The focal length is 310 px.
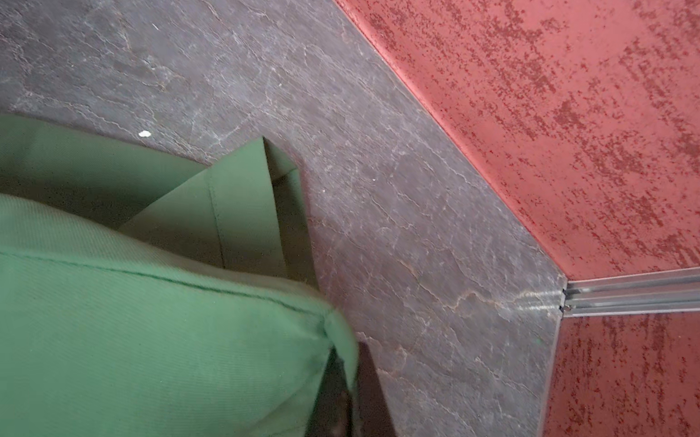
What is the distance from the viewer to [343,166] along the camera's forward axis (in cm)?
31.2

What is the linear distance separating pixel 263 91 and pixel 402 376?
10.88 inches

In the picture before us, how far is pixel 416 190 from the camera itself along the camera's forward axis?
1.156ft

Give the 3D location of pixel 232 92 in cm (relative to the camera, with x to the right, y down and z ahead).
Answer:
(-10.9, -10.9, 27.1)

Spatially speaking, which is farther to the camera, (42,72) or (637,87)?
(637,87)

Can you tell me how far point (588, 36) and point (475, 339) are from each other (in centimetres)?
30.2

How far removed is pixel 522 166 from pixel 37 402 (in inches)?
18.77

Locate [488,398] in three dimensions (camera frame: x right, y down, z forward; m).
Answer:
(0.137, 0.166, 0.323)

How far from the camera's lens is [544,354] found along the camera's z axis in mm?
382

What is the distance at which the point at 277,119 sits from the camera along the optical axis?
0.942 ft

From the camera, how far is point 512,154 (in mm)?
407

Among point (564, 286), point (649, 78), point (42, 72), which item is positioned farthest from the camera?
point (564, 286)

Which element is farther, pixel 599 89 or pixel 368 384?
pixel 599 89

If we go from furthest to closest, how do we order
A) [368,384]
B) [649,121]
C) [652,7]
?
1. [649,121]
2. [652,7]
3. [368,384]

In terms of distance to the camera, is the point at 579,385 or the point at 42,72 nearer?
the point at 42,72

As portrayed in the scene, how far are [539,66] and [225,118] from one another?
329 mm

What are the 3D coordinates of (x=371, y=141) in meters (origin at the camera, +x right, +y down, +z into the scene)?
(0.023, -0.082, 0.340)

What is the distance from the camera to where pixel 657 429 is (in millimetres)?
341

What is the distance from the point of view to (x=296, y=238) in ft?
0.843

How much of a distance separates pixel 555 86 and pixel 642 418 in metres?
0.348

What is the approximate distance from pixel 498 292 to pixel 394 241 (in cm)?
15.3

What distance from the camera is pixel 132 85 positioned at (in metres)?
0.230

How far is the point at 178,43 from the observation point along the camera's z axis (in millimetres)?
257
